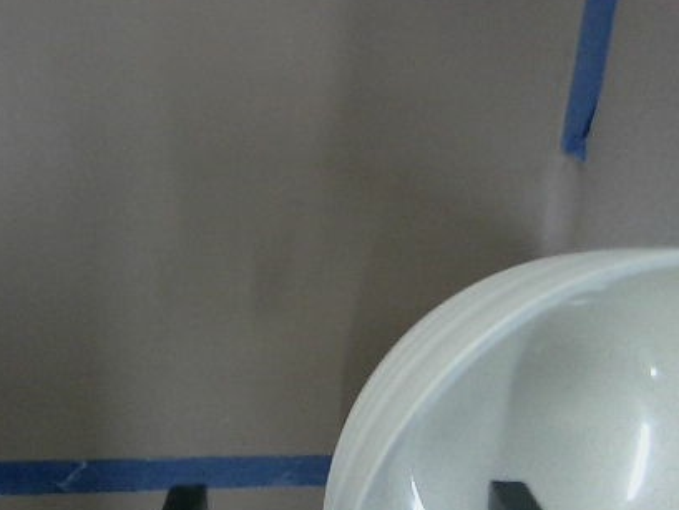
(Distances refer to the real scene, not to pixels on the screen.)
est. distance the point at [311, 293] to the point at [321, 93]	5.5 cm
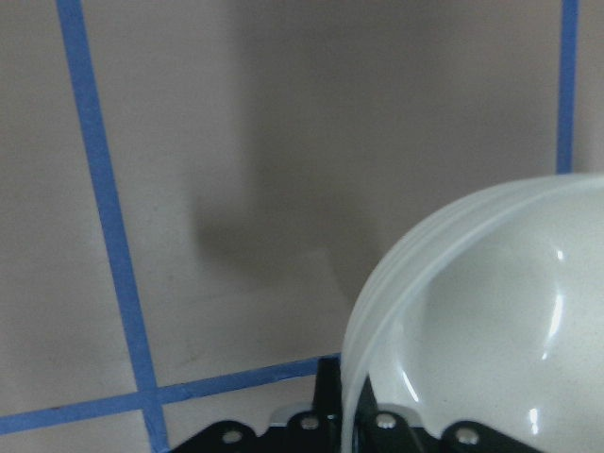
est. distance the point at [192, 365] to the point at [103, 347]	4.5 cm
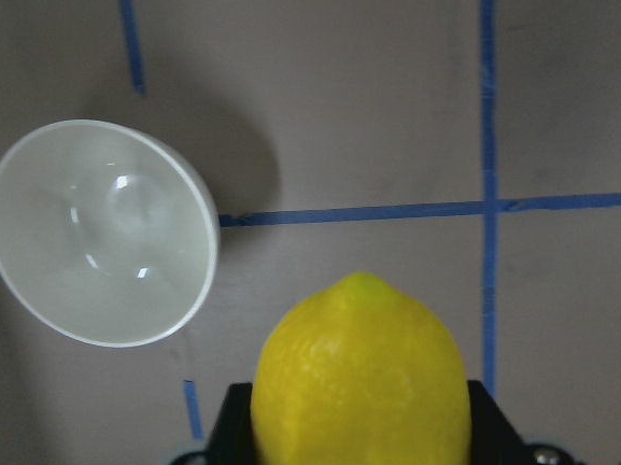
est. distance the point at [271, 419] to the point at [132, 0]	32.0 cm
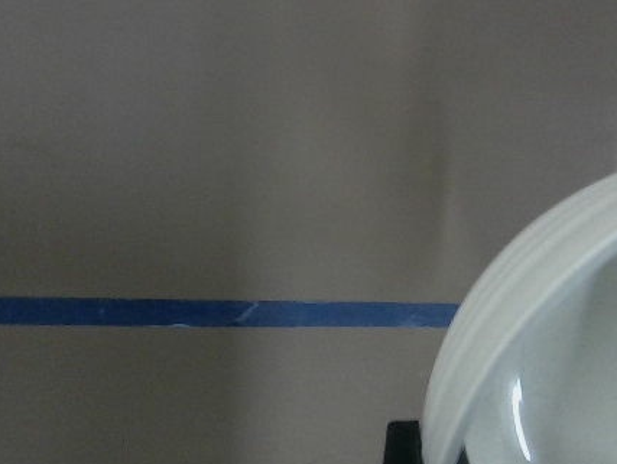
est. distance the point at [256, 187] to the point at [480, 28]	9.3 cm
